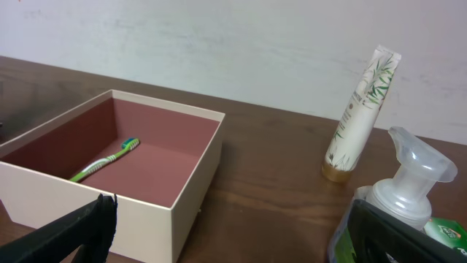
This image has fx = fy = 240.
**Question:** The toothbrush sits on which side of the fingers, left or right?
**Answer:** left

**Question:** Forward gap along the gripper's pointing direction between gripper tips and the toothbrush?
**Answer:** 27.3 centimeters

